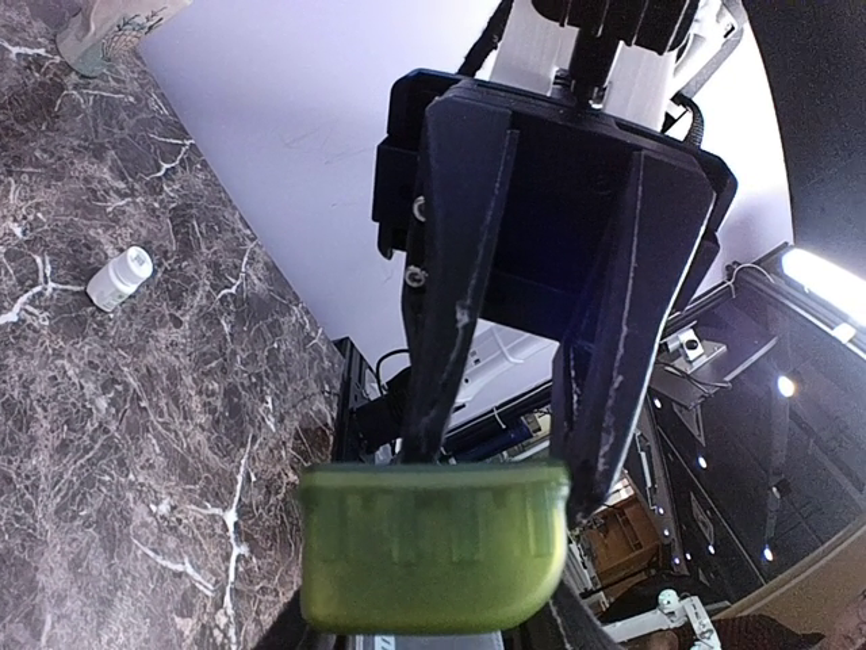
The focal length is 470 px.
> If a hand at the photo's centre reaches for the white bottle seen at (122, 276), does it go right or left?
left
> For the quickest grab of the white bottle seen at (122, 276), should the gripper parked at the right or left edge of the picture be used?
left
